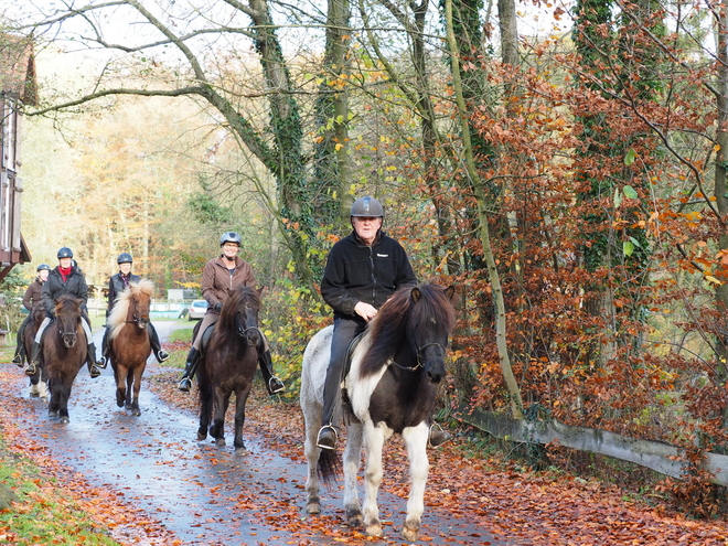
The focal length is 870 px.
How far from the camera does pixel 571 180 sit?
37.6 ft

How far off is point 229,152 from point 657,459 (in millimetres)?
20449

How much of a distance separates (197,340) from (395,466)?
351 centimetres

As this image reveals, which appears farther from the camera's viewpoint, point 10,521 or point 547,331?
point 547,331

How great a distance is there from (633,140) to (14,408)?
1230 cm

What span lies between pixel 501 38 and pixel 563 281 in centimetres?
420

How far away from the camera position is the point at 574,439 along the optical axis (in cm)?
1020

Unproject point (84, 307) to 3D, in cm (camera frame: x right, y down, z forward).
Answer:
(-552, 67, 1709)

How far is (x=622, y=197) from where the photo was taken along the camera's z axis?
10477 millimetres

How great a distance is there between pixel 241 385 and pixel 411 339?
585 centimetres

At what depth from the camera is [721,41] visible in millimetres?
9773

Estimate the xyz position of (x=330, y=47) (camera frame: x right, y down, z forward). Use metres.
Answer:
(-0.59, -3.98, 15.32)

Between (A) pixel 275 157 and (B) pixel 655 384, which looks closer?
(B) pixel 655 384

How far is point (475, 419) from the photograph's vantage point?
12.9 meters

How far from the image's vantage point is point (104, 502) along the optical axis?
857 cm

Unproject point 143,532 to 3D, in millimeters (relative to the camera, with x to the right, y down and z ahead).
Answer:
(-1879, 2213, 7398)

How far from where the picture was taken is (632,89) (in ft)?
33.8

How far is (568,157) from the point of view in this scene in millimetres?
11391

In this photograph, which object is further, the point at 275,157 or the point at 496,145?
the point at 275,157

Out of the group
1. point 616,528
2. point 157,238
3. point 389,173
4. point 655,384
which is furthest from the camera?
point 157,238

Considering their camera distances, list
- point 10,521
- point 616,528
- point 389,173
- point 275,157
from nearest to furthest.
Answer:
point 10,521 < point 616,528 < point 389,173 < point 275,157

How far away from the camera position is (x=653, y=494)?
8.95 metres

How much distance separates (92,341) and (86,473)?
6.20 m
